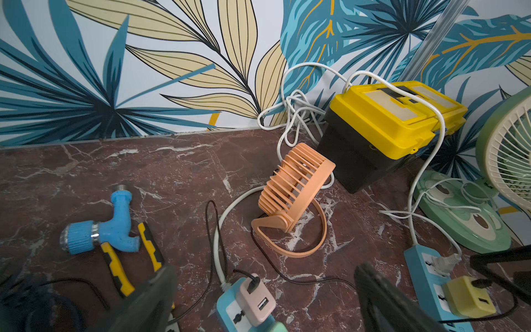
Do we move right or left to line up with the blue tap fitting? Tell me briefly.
Left, that's it.
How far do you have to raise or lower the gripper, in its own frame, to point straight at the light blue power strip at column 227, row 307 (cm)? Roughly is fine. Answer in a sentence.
It's 16 cm down.
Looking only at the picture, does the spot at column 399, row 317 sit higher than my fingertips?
No.
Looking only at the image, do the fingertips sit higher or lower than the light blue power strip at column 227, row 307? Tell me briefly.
The fingertips are higher in the image.
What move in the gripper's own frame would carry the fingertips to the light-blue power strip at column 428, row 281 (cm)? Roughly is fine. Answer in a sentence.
Move the gripper 27 cm to the right, 21 cm down and 13 cm forward.
